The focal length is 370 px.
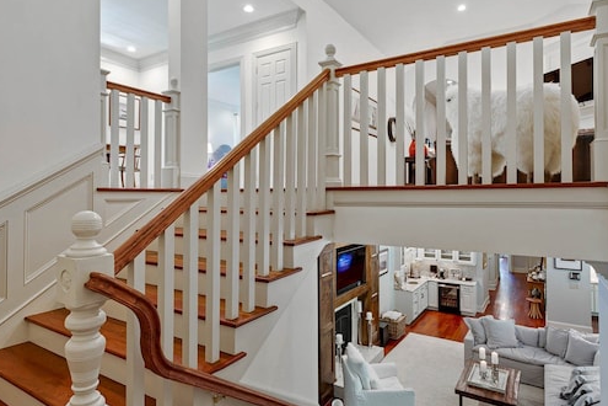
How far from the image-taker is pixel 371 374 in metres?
4.77

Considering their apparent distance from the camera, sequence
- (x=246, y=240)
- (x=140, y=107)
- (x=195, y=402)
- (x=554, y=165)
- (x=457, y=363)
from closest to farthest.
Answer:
(x=195, y=402), (x=246, y=240), (x=554, y=165), (x=140, y=107), (x=457, y=363)

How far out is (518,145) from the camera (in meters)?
2.14

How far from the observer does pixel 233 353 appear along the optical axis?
167 centimetres

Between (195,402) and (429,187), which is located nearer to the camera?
(195,402)

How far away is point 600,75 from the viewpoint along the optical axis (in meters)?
1.71

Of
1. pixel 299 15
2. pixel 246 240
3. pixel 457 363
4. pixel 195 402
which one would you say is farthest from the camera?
pixel 457 363

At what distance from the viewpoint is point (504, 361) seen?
5670 mm

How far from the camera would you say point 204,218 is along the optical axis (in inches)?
103

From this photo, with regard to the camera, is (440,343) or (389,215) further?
(440,343)

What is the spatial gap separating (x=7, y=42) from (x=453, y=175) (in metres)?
3.15

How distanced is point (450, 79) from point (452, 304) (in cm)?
512

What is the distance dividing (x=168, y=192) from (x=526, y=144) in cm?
237

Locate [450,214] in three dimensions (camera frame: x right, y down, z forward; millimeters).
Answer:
(819, 65, 2098)

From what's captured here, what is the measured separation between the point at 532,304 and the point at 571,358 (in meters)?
3.96

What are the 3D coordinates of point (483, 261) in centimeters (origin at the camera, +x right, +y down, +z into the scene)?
(459, 149, 961)

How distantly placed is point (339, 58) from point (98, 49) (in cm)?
355

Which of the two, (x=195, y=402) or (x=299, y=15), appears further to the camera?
(x=299, y=15)

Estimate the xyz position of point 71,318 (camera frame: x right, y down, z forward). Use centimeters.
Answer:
(-62, 31, 98)

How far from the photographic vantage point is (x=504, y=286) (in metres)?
11.5

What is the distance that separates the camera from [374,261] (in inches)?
272

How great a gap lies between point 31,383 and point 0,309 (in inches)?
25.9

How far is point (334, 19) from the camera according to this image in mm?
5207
